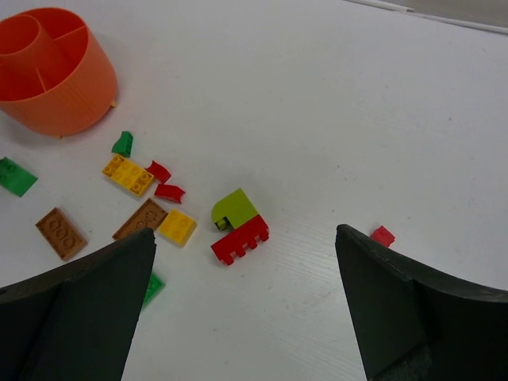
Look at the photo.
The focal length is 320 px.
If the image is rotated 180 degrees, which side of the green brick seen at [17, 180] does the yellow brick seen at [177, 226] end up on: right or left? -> Left.
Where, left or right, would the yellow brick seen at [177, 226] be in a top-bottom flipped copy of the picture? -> Left.
